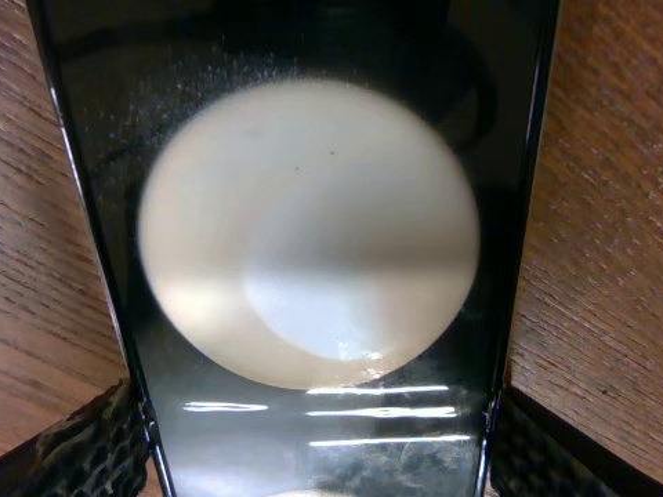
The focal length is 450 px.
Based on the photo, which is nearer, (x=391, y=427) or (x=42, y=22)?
(x=42, y=22)

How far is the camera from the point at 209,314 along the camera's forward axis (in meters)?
0.082

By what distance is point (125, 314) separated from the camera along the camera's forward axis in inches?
3.35

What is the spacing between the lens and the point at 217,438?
0.095 meters

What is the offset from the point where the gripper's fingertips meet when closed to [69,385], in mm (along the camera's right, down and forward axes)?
(-56, -4, 2)

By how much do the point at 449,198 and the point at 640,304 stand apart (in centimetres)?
4.9

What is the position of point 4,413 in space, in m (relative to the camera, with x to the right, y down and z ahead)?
(-0.074, 0.037, 0.100)

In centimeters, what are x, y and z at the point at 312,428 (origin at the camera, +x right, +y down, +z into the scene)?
(-0.4, 3.8, 9.4)

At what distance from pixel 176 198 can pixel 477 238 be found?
52 millimetres

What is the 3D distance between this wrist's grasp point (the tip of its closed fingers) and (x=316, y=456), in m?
0.011

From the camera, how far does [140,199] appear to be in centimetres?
7.6

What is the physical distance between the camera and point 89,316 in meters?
0.090

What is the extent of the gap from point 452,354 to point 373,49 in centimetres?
5.7

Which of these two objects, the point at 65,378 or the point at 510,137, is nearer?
the point at 510,137

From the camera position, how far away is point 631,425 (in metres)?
0.102

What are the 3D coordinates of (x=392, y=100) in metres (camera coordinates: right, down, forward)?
(0.010, -0.023, 0.070)

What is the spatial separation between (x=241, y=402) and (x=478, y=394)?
0.049 meters

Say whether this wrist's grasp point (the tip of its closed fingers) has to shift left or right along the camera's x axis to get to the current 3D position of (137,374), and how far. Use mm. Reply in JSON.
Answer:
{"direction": "left", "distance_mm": 38}

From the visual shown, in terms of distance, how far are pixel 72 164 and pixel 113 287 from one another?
2.3 centimetres

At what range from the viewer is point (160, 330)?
86mm

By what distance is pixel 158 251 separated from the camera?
7.8cm

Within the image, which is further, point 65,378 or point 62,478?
point 65,378

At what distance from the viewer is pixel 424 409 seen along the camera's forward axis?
0.093m

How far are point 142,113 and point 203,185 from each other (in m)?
0.015
